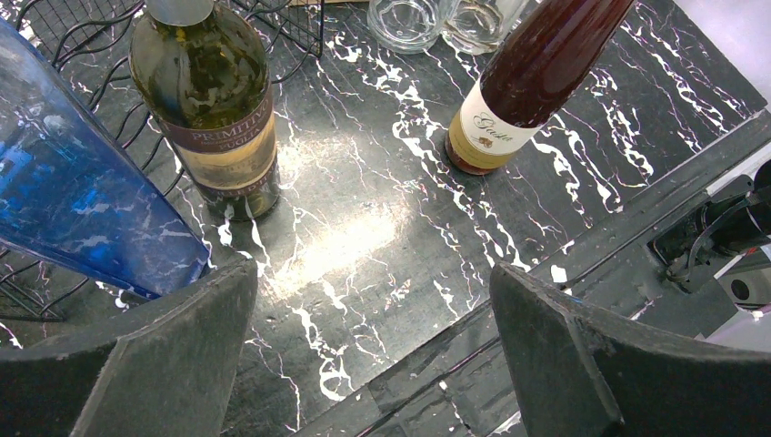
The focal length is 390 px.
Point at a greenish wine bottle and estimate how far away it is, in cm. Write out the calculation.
Location: (196, 58)
Edges: (153, 114), (271, 102)
Span in pixels = √((271 - 153)² + (114 - 102)²) = 119 px
True span ≈ 6.5 cm
Depth = focal length × true span / span in pixels = 390 × 6.5 / 119 = 21.3 cm
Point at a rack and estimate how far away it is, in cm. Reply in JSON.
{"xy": [75, 29], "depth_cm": 40.2}
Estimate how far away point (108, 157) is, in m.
0.18
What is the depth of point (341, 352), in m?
0.36
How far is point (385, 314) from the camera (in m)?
0.38
